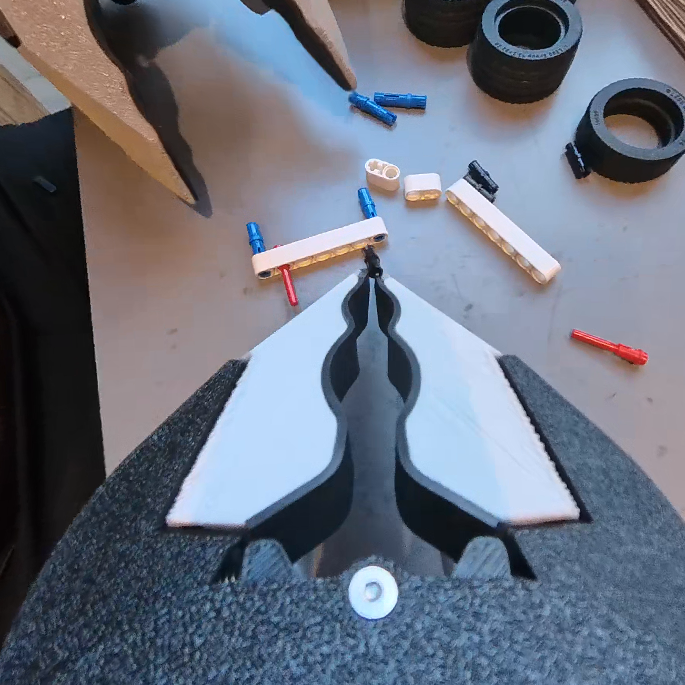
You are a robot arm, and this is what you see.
<question>Seen from the camera, which is farther off, the spot at pixel <44, 460> or the loose red axle at <610, 346>?</question>
<answer>spot at pixel <44, 460></answer>
<question>Which is farther from the spot the photo was taken from, the spot at pixel <390, 477> or the spot at pixel <58, 459>?</question>
<answer>spot at pixel <58, 459></answer>
<question>The small black pin at <371, 260> is how far from the camera? Report lengths in mm. Digits only.</question>
<answer>155</answer>
<question>Report the depth value at the spot at pixel <270, 377>. Report lengths in mm. Digits only.</question>
<answer>93</answer>
<question>Depth check: is the spot at pixel <338, 6> in front of the spot at pixel <588, 517> from the camera's point of view?</question>
<answer>No</answer>
<question>What depth would a depth sensor at the camera report for the spot at pixel <522, 465>? Report lengths in mm. Digits only.</question>
<answer>71</answer>
<question>Report the point-to-point distance between the small black pin at <371, 260> and the loose red axle at <610, 346>. Report lengths in mm. Digits only.</question>
<answer>92</answer>
